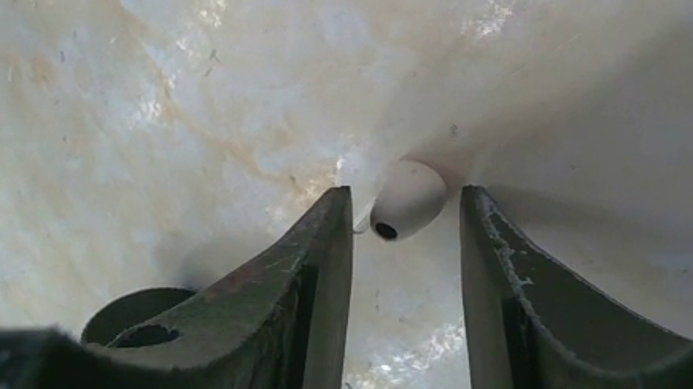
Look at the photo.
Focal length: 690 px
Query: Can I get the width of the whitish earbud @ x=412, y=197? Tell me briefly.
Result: 1.4 cm
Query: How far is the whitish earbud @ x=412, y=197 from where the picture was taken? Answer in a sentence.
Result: That's 15.3 cm.
